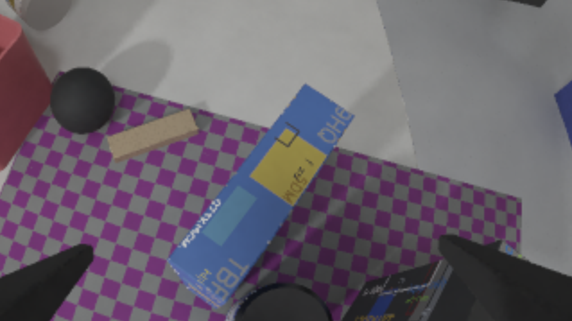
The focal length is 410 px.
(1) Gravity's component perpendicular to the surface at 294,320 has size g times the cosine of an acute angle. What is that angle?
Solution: approx. 0°
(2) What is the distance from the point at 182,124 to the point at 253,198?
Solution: approx. 9.4 in
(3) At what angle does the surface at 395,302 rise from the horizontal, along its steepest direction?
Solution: approx. 90°
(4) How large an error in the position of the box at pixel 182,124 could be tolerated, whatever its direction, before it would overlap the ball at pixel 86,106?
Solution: approx. 0.4 in
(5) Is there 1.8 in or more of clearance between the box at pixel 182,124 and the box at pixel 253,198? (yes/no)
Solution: yes
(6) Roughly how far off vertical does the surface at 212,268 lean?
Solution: approx. 90°
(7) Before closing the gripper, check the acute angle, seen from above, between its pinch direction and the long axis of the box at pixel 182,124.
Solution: approx. 23°
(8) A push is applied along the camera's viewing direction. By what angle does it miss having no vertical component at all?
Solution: approx. 66°
